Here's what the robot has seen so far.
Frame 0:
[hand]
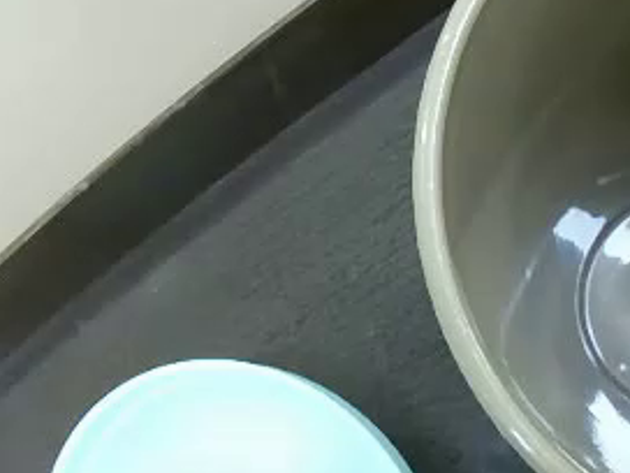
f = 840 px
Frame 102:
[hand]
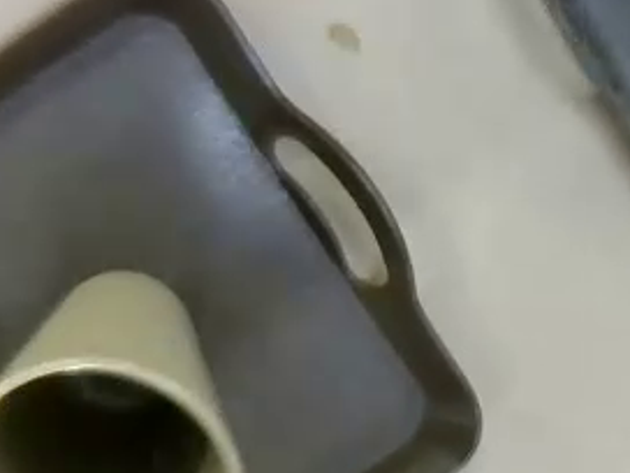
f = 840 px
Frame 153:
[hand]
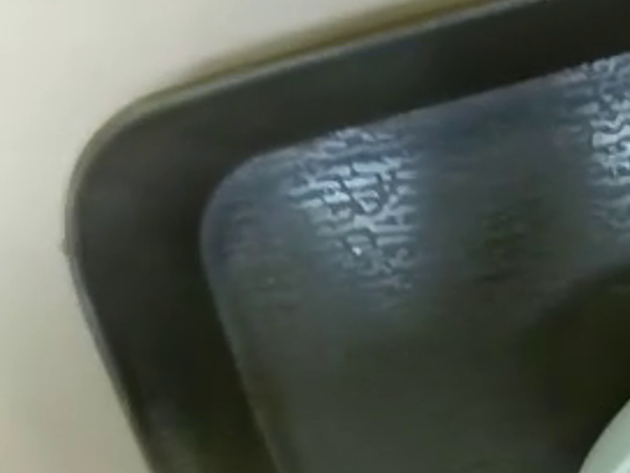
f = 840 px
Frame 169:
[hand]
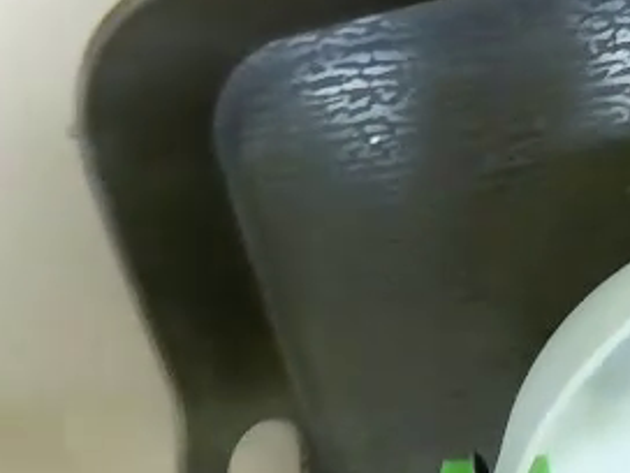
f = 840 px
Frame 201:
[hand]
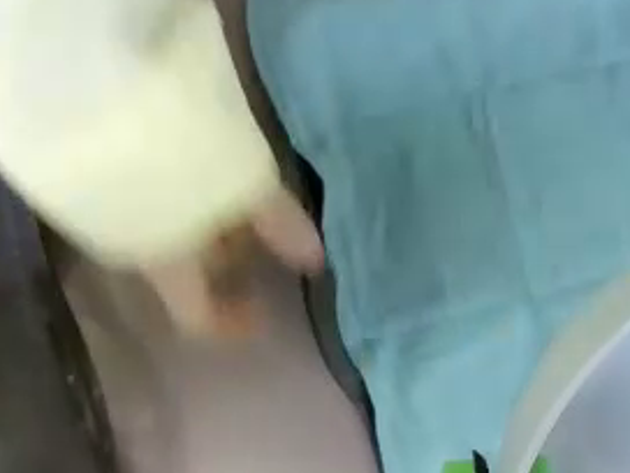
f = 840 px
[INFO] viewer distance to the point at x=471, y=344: 42.4 cm
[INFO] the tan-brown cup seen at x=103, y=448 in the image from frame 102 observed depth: 36.5 cm
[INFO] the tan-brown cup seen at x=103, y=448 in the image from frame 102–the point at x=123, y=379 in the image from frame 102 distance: 3.8 cm
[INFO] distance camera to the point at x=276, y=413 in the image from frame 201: 44.7 cm
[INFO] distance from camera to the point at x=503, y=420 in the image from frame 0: 8.0 cm
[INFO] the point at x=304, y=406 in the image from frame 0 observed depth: 20.0 cm
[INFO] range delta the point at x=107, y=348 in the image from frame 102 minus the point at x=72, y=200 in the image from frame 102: -13.7 cm
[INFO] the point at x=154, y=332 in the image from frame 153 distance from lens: 18.0 cm
